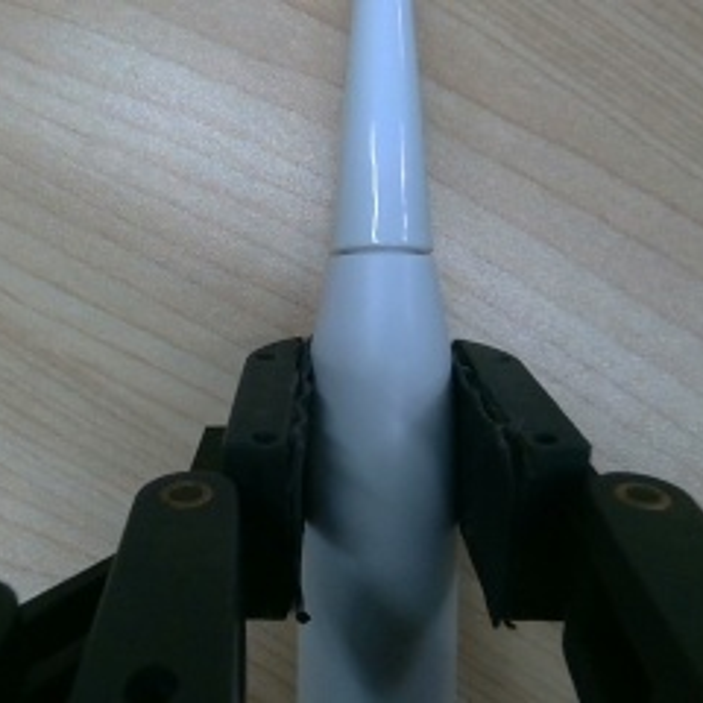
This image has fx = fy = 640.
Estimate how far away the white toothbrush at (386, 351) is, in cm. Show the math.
True span ≈ 1.9 cm
Endpoints: (311, 351), (449, 351)
Span in the image = 449 - 311 = 138 px
Depth = focal length * true span / span in the image = 640 * 1.9 / 138 = 8.8 cm
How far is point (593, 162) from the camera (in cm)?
11.0
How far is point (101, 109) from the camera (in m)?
0.111
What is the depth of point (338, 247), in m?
0.087
